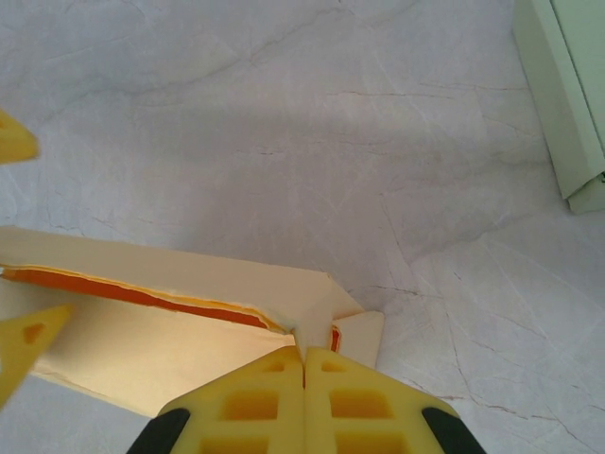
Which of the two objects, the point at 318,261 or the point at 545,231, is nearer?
the point at 545,231

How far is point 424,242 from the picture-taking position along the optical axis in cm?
20.0

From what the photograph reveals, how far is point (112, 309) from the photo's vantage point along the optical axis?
133 millimetres

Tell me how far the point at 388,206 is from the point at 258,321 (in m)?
0.126

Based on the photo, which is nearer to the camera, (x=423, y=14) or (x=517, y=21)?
(x=517, y=21)

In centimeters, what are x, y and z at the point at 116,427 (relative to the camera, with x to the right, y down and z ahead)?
(-12.7, 13.9, 25.8)

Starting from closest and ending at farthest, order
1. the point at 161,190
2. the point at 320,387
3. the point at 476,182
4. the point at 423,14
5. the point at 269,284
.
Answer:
the point at 320,387, the point at 269,284, the point at 476,182, the point at 423,14, the point at 161,190

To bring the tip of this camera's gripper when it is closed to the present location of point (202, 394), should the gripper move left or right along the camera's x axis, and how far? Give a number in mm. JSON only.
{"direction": "left", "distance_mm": 19}

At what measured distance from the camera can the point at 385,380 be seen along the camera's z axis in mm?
72

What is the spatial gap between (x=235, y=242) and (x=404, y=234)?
107 mm

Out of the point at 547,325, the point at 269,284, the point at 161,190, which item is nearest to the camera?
the point at 269,284

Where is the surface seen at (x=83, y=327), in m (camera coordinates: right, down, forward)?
(-0.080, 0.037, 0.137)

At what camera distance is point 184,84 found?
27.8cm

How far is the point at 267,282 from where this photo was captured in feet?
0.370

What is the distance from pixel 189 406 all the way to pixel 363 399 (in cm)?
3.2

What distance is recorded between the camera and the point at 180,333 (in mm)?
122

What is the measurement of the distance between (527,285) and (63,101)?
0.380 meters

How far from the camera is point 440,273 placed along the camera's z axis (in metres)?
0.195

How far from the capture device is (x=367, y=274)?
20.9 cm

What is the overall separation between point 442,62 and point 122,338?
21.2cm

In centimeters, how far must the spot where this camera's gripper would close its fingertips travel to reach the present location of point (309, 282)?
2.8

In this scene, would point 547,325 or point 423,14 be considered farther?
point 423,14

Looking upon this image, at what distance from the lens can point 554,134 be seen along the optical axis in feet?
0.562

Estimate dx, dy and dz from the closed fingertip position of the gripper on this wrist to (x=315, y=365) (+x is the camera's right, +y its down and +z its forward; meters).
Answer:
(0.002, -0.006, -0.013)

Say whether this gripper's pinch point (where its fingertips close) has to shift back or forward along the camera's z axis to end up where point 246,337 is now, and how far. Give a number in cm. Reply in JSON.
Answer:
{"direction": "forward", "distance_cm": 2.0}

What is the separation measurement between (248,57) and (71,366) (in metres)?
0.217

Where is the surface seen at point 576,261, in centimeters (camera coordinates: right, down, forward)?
(13.2, 1.6, 17.4)
